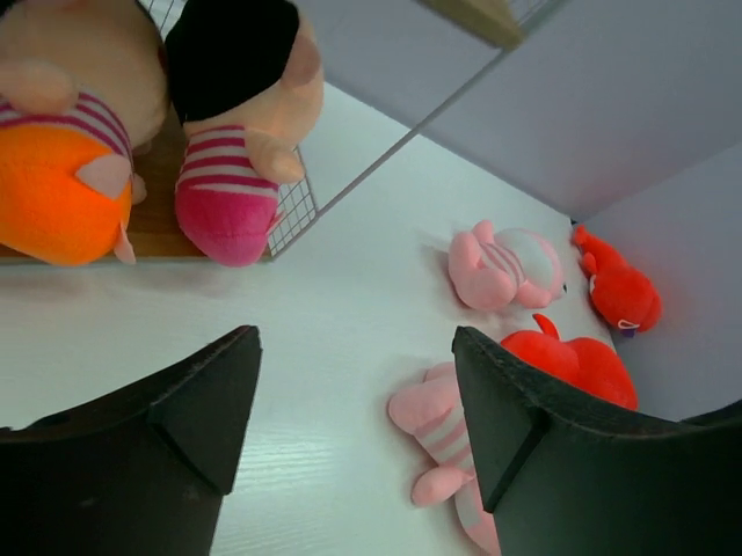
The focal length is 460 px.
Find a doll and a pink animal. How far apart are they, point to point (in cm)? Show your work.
Doll: pixel (244, 58), depth ≈ 26.7 cm
Pink animal: pixel (495, 269), depth ≈ 49.9 cm
Offset in the image plane ≈ 24.1 cm
Depth offset = 49.9 − 26.7 = 23.2 cm
Distance = √(offset in the image plane² + depth offset²) = √(24.1² + 23.2²) = 33.5 cm
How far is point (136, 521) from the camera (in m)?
0.073
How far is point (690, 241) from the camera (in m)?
0.786
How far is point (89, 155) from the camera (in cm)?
20.8
